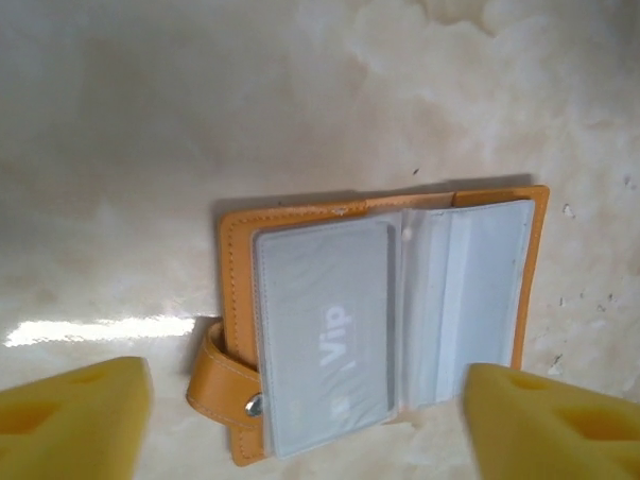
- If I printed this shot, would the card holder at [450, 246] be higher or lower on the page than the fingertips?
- Higher.
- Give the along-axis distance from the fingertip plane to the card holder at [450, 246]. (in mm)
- 86 mm.
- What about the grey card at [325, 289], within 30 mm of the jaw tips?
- No.
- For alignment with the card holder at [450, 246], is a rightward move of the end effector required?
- Yes.
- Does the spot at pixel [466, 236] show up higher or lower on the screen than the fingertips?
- Higher.
